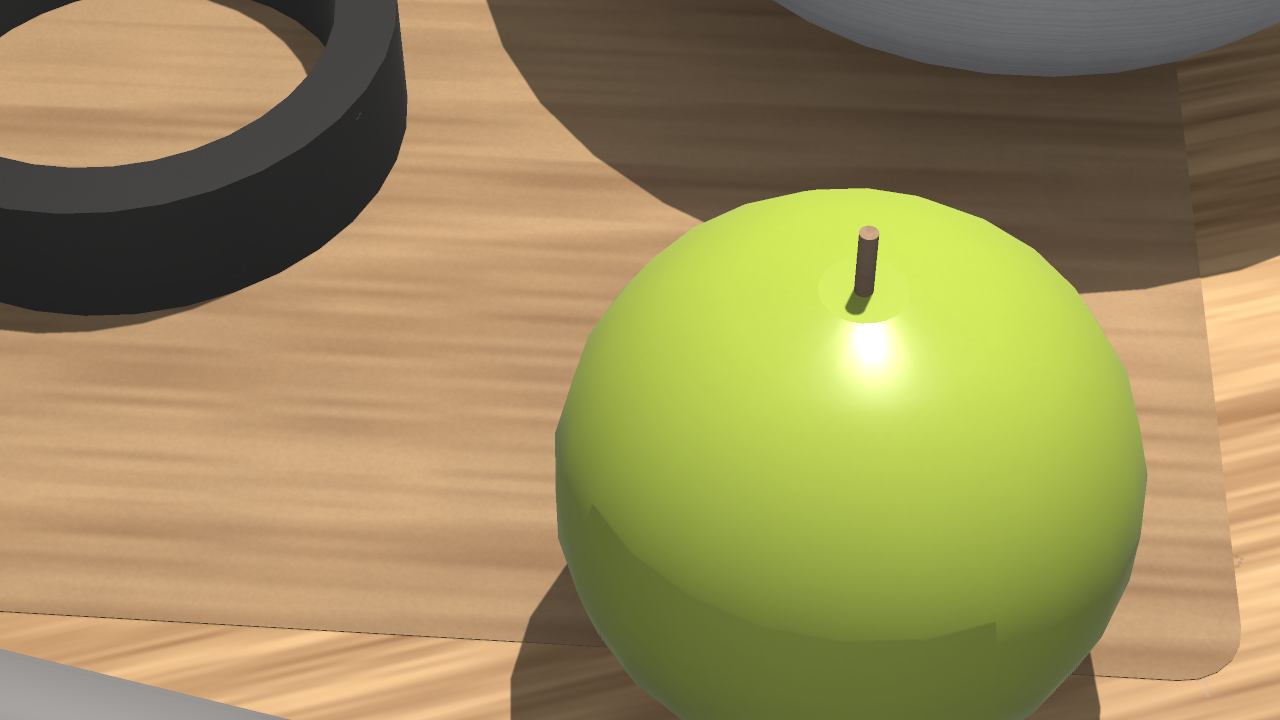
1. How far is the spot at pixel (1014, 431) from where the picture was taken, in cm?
From the viewpoint of this photo, the spot at pixel (1014, 431) is 29.2 centimetres away.
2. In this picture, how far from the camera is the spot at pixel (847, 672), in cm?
The scene depth at the spot at pixel (847, 672) is 29.3 centimetres.
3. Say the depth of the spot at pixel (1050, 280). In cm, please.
The photo places the spot at pixel (1050, 280) at a depth of 31.2 centimetres.
